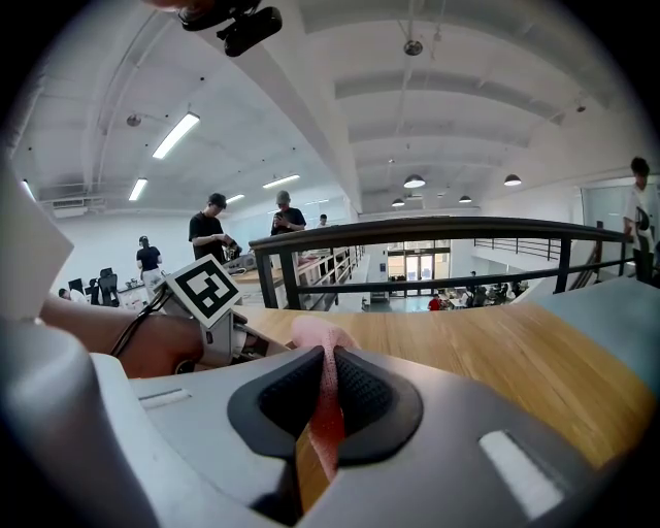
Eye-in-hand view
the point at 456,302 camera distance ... 5.0 m
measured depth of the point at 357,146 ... 3.9 m
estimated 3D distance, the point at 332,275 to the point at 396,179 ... 6.2 m
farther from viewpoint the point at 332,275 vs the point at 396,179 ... the point at 396,179
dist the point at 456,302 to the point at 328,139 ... 6.7 m
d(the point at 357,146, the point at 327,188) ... 1.9 m
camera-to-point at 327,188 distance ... 5.4 m
